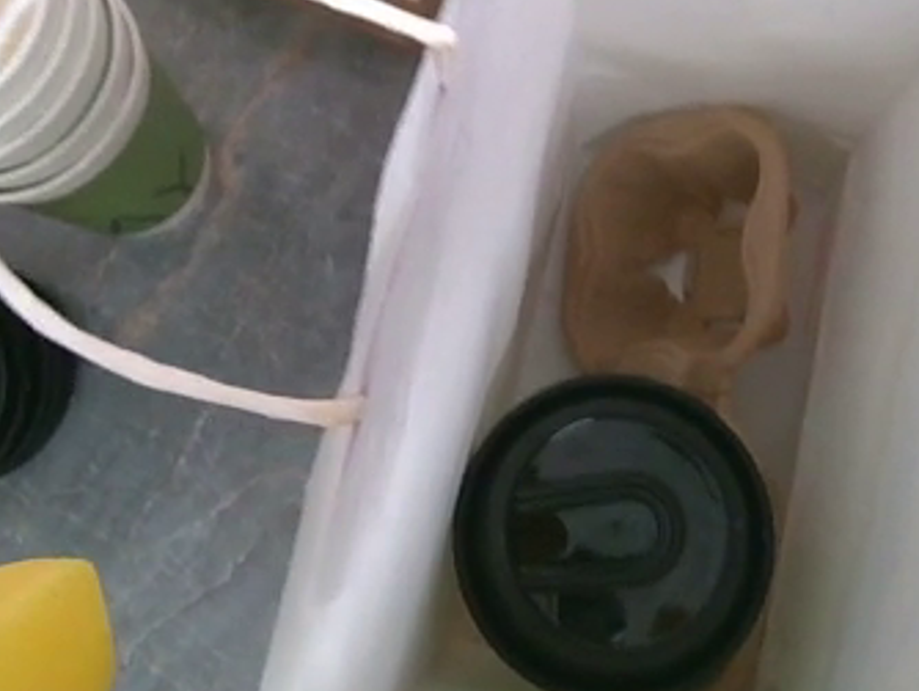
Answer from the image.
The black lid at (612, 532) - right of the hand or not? Yes
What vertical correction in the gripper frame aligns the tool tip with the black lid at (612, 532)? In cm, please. 13.4 centimeters down
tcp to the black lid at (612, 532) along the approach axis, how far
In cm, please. About 15.7 centimeters
